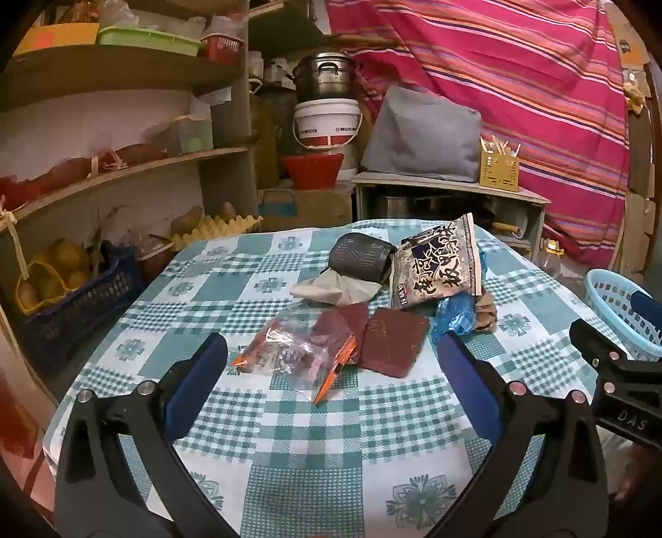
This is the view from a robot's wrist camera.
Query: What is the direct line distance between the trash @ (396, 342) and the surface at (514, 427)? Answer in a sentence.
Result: From the trash @ (396, 342) to the surface at (514, 427) it is 198 mm.
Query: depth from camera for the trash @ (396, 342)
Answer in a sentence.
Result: The trash @ (396, 342) appears at a camera distance of 238 mm.
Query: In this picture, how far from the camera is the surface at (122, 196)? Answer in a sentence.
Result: The photo places the surface at (122, 196) at a depth of 573 mm.
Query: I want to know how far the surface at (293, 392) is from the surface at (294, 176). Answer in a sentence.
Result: The surface at (293, 392) and the surface at (294, 176) sit about 824 mm from each other.
